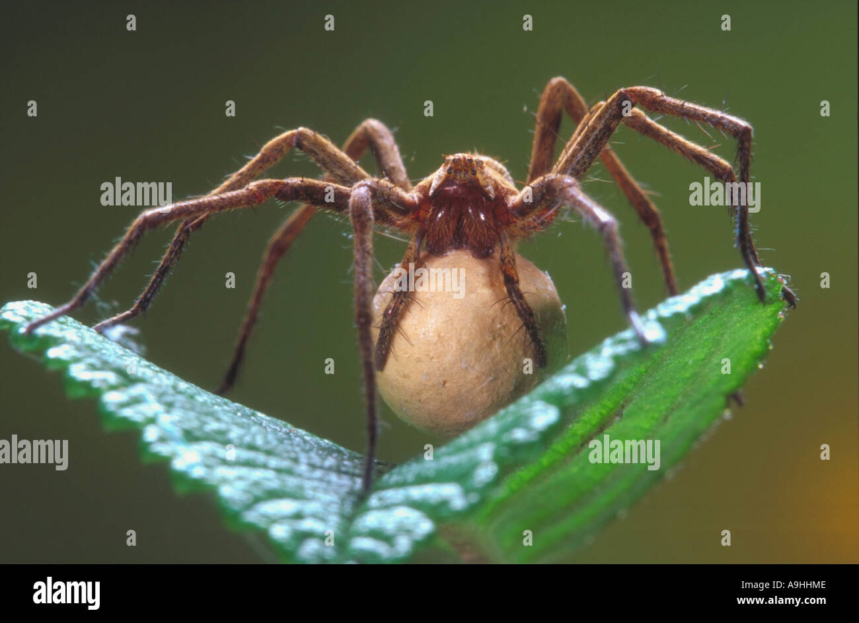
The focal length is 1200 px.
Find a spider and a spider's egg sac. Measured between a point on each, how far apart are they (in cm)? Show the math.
Spider: at (447, 211), depth ≈ 5.7 cm
Spider's egg sac: at (464, 341), depth ≈ 5.3 cm
Offset across the image ≈ 0.6 cm
Depth offset = 5.7 − 5.3 = 0.4 cm
Total distance = √(offset across the image² + depth offset²) = √(0.6² + 0.4²) = 0.7 cm
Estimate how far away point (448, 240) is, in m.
0.057
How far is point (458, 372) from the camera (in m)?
0.053
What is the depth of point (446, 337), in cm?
5.3
